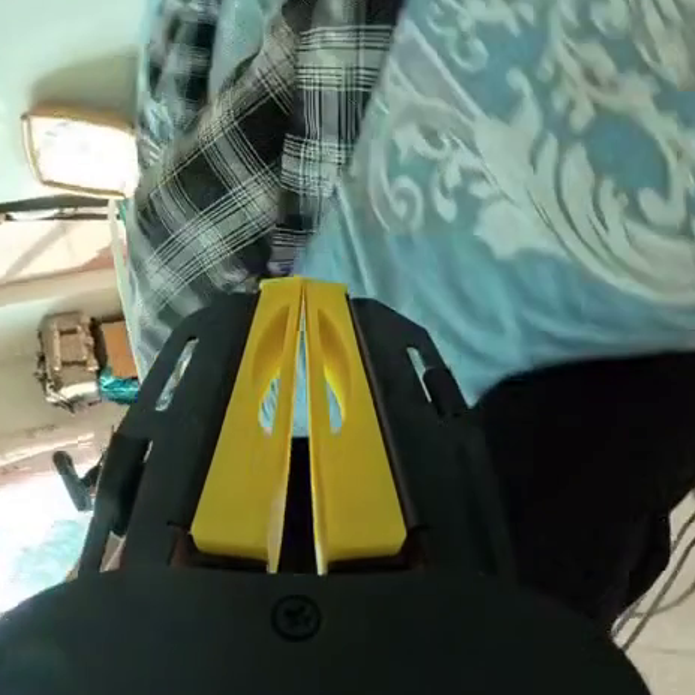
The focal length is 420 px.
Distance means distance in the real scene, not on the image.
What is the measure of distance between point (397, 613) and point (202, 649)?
2.5 cm

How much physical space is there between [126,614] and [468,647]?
0.145ft

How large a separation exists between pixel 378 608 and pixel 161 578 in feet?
0.095

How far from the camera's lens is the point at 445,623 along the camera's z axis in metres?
0.050

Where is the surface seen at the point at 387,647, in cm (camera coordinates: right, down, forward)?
(0.6, 3.8, 4.7)

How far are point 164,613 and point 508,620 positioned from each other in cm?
4.6

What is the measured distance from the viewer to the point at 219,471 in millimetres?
70

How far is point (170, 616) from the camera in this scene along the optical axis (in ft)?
0.150

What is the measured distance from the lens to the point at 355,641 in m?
0.047

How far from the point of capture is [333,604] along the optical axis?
50 millimetres

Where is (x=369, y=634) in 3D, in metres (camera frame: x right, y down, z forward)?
(0.004, 0.037, 0.048)

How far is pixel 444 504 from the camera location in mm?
70

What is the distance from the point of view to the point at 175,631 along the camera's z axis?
0.146 ft

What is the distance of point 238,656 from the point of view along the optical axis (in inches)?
1.72

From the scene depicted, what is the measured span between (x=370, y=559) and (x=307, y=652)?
21 mm

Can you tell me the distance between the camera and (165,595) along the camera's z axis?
0.048 metres

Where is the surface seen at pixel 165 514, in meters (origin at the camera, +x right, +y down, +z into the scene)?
(-0.029, 0.028, 0.062)
